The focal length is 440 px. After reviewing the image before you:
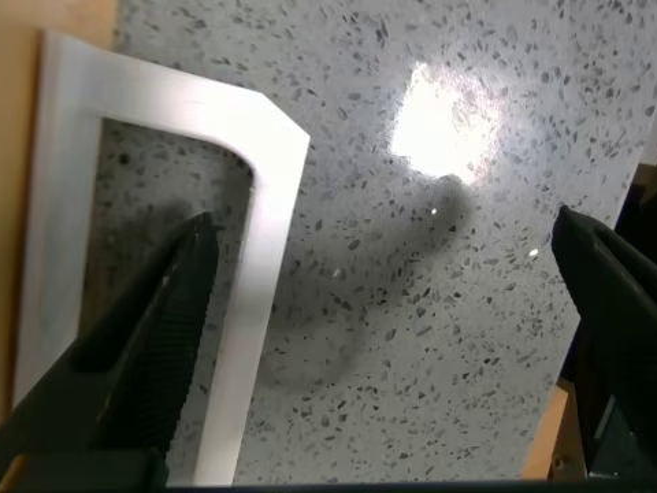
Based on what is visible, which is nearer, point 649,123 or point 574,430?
point 649,123

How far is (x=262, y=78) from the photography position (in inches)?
5.37

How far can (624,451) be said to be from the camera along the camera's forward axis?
0.259 metres

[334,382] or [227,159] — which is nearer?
[227,159]

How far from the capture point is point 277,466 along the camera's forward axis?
0.177 meters

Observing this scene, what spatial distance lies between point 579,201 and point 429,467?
0.125m

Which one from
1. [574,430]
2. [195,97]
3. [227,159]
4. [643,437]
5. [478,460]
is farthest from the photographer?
[574,430]

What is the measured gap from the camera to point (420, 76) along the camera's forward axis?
14.2cm

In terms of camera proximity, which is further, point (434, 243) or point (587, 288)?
point (434, 243)

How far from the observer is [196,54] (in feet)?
0.434

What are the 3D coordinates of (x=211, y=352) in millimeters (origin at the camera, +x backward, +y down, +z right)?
(-159, 38, -41)

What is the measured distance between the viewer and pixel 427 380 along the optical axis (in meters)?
0.175

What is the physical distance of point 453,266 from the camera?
0.532ft

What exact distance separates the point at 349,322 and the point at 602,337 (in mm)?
87

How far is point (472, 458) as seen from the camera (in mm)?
189

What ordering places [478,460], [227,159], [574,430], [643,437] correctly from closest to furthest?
1. [643,437]
2. [227,159]
3. [478,460]
4. [574,430]

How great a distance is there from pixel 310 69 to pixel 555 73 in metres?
0.084

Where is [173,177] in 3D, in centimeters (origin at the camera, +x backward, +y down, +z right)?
(-14.1, -2.2, -4.9)

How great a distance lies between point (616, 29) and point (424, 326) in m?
0.124

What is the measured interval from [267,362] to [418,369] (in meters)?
0.059

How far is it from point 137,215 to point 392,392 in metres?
0.113

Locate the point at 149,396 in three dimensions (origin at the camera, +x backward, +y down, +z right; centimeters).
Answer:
(-8.0, 2.7, -3.2)

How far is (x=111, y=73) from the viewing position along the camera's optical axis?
96 millimetres
